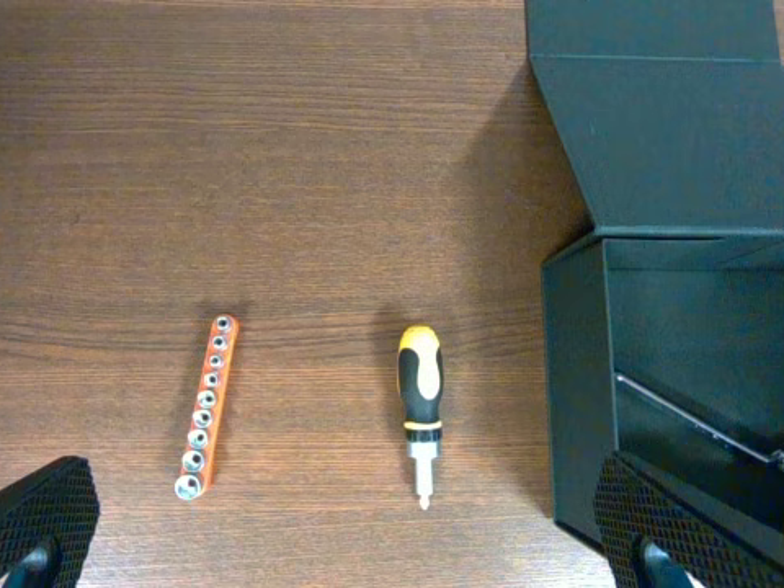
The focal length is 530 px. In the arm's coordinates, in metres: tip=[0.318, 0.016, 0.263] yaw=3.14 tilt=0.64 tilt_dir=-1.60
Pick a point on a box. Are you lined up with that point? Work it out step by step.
Box: at (709, 291)
Going straight down, the gripper lands at: (339, 415)
Offset right in the picture ~ 0.271 m
Offset up in the picture ~ 0.089 m
Picture right, in the arm's axes = (cos(yaw), sin(yaw)) = (cos(3.14), sin(3.14)) = (-1.000, 0.002)
Picture up, in the arm's axes = (-sin(yaw), cos(yaw)) = (-0.002, -1.000)
Move = offset right * picture right + offset up * picture up = 0.271 * (-1.000, 0.002) + 0.089 * (-0.002, -1.000) = (-0.271, -0.088) m
Target = tip + move = (0.318, 0.016) + (-0.271, -0.088) = (0.047, -0.072) m
Length of the move = sqrt((-0.271)**2 + (-0.088)**2) = 0.285 m
Lined up (within 0.02 m)? 0.285 >= 0.02, so no
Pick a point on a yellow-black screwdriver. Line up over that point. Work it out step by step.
Yellow-black screwdriver: at (418, 345)
Going straight down, the gripper lands at: (339, 415)
Offset right in the picture ~ 0.052 m
Offset up in the picture ~ 0.046 m
Picture right, in the arm's axes = (cos(yaw), sin(yaw)) = (cos(3.14), sin(3.14)) = (-1.000, 0.002)
Picture up, in the arm's axes = (-sin(yaw), cos(yaw)) = (-0.002, -1.000)
Move = offset right * picture right + offset up * picture up = 0.052 * (-1.000, 0.002) + 0.046 * (-0.002, -1.000) = (-0.052, -0.046) m
Target = tip + move = (0.318, 0.016) + (-0.052, -0.046) = (0.266, -0.030) m
Length of the move = sqrt((-0.052)**2 + (-0.046)**2) = 0.069 m
Lined up already (within 0.02 m)? 0.069 >= 0.02, so no
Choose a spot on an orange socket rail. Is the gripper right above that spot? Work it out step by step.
Orange socket rail: at (193, 484)
Going straight down, the gripper lands at: (339, 415)
Offset right in the picture ~ -0.093 m
Offset up in the picture ~ -0.043 m
Picture right, in the arm's axes = (cos(yaw), sin(yaw)) = (cos(3.14), sin(3.14)) = (-1.000, 0.002)
Picture up, in the arm's axes = (-sin(yaw), cos(yaw)) = (-0.002, -1.000)
Move = offset right * picture right + offset up * picture up = -0.093 * (-1.000, 0.002) + (-0.043) * (-0.002, -1.000) = (0.093, 0.043) m
Target = tip + move = (0.318, 0.016) + (0.093, 0.043) = (0.411, 0.059) m
Length of the move = sqrt(0.093**2 + 0.043**2) = 0.102 m
Lined up (within 0.02 m)? 0.102 >= 0.02, so no
